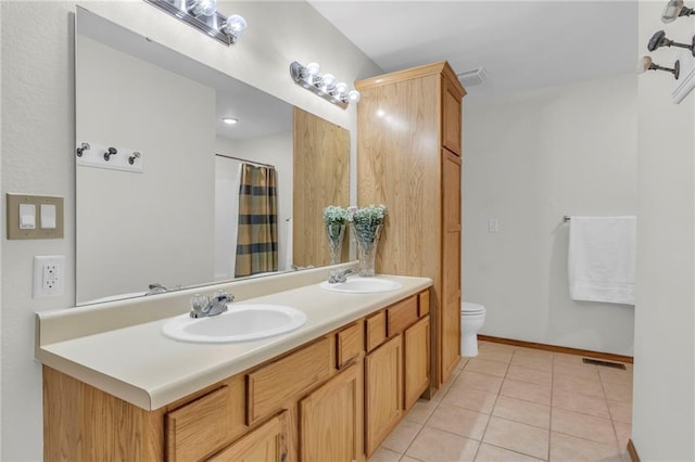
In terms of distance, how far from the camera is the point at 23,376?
99cm

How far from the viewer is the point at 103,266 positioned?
119cm

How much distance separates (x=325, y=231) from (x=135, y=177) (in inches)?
46.9

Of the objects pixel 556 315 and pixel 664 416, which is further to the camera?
pixel 556 315

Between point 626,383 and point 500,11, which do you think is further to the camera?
point 626,383

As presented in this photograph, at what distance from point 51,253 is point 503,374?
2804 mm

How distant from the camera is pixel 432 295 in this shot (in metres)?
2.28

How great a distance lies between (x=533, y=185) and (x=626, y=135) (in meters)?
0.76

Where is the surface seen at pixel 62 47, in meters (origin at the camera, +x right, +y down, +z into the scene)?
(-0.83, -0.54, 1.07)

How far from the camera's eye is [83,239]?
113 cm

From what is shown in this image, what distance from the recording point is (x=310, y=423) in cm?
121

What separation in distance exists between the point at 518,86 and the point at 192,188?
2946 mm

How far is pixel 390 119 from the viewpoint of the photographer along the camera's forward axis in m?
2.41

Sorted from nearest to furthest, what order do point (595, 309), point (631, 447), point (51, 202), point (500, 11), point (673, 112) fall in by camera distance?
point (51, 202) → point (673, 112) → point (631, 447) → point (500, 11) → point (595, 309)

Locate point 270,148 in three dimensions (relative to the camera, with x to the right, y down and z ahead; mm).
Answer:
(-393, -427, 1886)

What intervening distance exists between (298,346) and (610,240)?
2.88 m

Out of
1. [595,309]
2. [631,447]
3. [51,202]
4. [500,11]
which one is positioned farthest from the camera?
[595,309]

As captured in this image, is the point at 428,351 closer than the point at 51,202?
No

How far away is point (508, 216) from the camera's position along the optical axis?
3.39m

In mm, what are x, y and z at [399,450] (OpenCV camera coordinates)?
(255, 1087, 1813)

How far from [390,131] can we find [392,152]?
138mm

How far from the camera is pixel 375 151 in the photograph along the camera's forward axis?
2465 millimetres

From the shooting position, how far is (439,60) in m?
2.75
